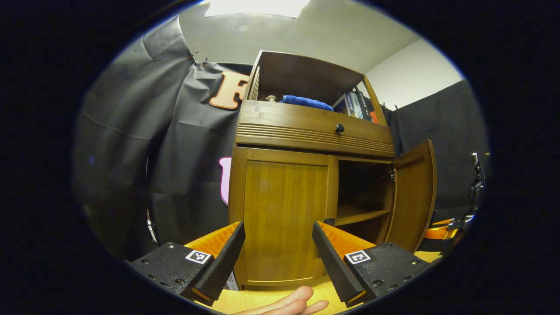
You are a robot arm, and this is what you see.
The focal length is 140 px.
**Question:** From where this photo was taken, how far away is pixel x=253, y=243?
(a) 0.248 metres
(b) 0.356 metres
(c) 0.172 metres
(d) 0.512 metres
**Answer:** a

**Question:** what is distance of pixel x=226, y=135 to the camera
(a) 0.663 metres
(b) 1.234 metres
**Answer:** a

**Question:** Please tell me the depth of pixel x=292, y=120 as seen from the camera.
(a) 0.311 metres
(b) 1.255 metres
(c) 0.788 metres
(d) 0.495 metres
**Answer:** a

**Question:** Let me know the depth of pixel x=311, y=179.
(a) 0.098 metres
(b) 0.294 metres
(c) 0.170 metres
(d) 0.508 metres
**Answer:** b

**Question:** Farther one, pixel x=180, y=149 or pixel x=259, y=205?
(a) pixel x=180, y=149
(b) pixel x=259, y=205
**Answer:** a

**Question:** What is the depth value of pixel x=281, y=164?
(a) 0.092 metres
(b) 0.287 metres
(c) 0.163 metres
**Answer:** b

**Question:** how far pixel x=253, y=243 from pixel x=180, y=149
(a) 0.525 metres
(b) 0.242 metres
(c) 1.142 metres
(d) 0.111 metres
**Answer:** a

